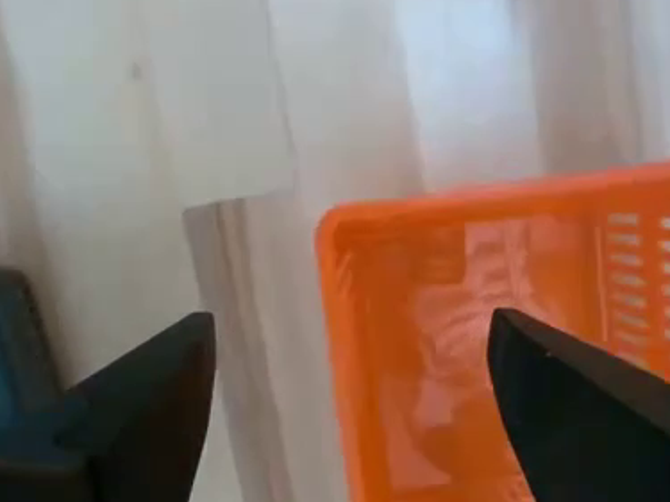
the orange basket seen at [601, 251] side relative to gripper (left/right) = right
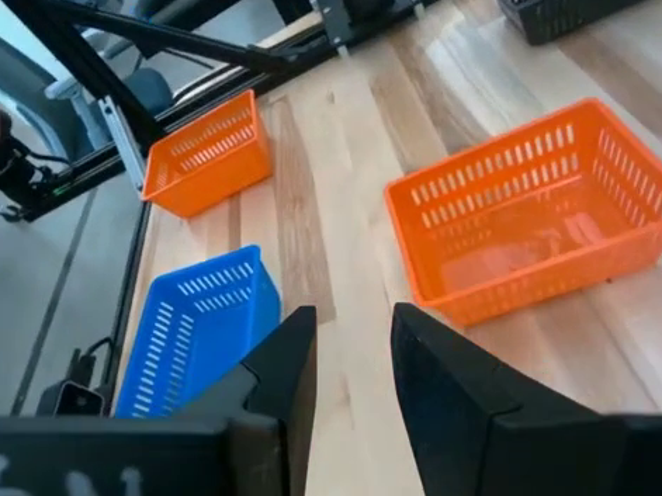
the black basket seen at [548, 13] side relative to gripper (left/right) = right
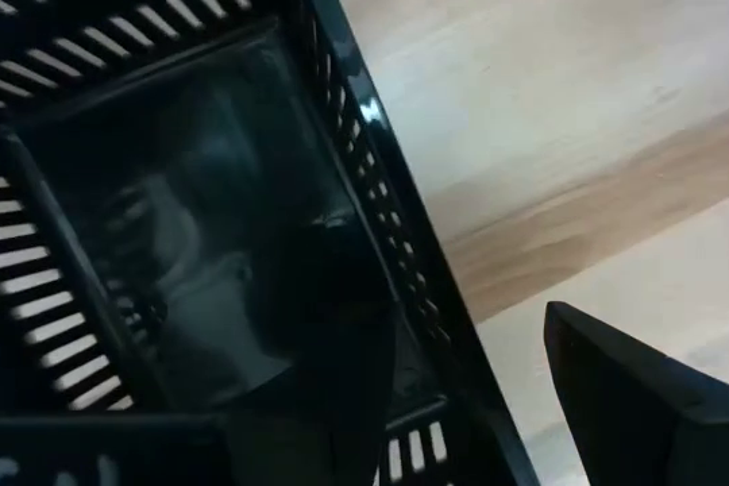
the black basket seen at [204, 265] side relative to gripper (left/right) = left
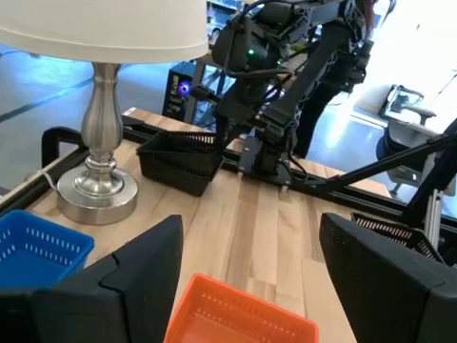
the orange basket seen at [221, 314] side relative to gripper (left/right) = left
